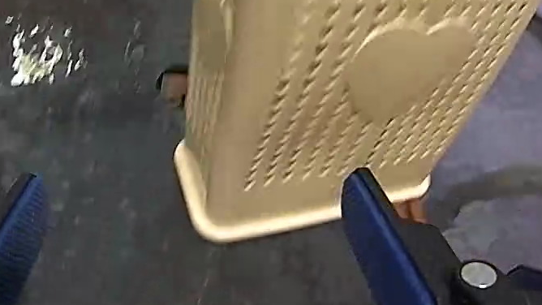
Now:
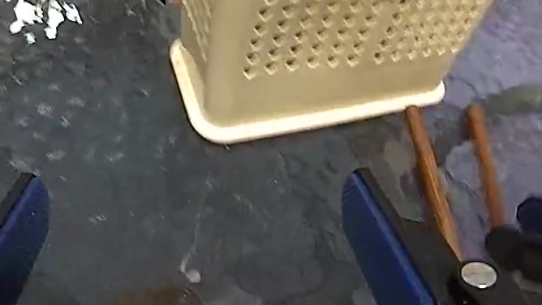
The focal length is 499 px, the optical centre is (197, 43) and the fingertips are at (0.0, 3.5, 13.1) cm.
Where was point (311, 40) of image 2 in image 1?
[304, 158]
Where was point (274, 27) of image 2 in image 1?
[272, 151]
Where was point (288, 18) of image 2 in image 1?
[284, 142]
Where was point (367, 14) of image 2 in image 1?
[357, 133]
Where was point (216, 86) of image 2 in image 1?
[216, 196]
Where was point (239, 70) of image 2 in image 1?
[239, 184]
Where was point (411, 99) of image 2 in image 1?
[397, 195]
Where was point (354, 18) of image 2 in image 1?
[345, 137]
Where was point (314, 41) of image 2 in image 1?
[307, 158]
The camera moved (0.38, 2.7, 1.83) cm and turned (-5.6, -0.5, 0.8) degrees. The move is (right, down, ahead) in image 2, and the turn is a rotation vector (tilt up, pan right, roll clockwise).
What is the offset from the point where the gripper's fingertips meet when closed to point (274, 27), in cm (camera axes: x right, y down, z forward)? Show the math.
Match in image 1: (272, 151)
Lens distortion: small
Corrected for the turn = (272, 151) rotated by (5.6, 0.5, -0.8) degrees = (276, 100)
Parallax in y = 100 - 27 = 73 px
Pixels from centre = 100 - 43 = 57 px
Depth = (focal length * move down - pixels from centre * move ahead) / parallax = (499 * 2.7 - 57 * 1.83) / 73 = (1347.3 - 104.31) / 73 = 1242.99 / 73 = 17.0 cm
Right of the camera = (x - centre x) * depth / focal length = (274 - 197) * 17.0 / 499 = 2.6 cm
Down from the camera = (y - centre y) * depth / focal length = (27 - 43) * 17.0 / 499 = -0.5 cm
Offset = (right, down, depth) - fingertips = (2.6, -0.5, 17.0) - (0.0, 3.5, 13.1) = (2.6, -4.0, 3.9) cm
Would the fingertips close on that exact spot? no
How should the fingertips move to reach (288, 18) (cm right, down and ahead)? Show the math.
Match in image 1: (284, 142)
Lens distortion: small
Corrected for the turn = (284, 142) rotated by (5.6, 0.5, -0.8) degrees = (288, 91)
Parallax in y = 91 - 18 = 73 px
Pixels from centre = 91 - 43 = 48 px
Depth = (focal length * move down - pixels from centre * move ahead) / parallax = (499 * 2.7 - 48 * 1.83) / 73 = (1347.3 - 87.84) / 73 = 1259.46 / 73 = 17.3 cm
Right of the camera = (x - centre x) * depth / focal length = (288 - 197) * 17.3 / 499 = 3.2 cm
Down from the camera = (y - centre y) * depth / focal length = (18 - 43) * 17.3 / 499 = -0.9 cm
Offset = (right, down, depth) - fingertips = (3.2, -0.9, 17.3) - (0.0, 3.5, 13.1) = (3.2, -4.4, 4.2) cm
Would the fingertips close on that exact spot? no
